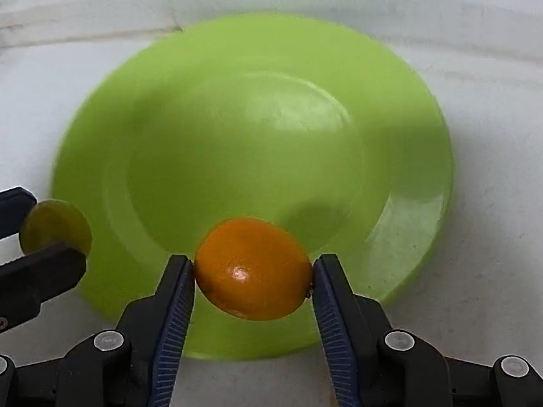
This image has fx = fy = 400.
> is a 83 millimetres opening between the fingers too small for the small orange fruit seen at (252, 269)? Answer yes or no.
No
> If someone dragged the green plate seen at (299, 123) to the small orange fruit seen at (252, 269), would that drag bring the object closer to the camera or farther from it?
closer
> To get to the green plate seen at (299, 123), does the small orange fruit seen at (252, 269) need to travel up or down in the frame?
up
